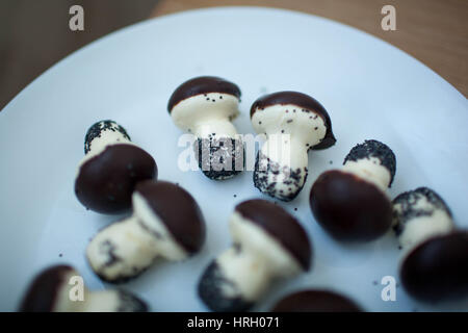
length the dark chocolate cap at (315, 303) please
a) 20 mm b) 30 mm
Answer:
b)
The mushroom-shaped candy at (62, 301), length end to end?
a) 29 mm b) 67 mm c) 19 mm d) 44 mm
Answer:
d)
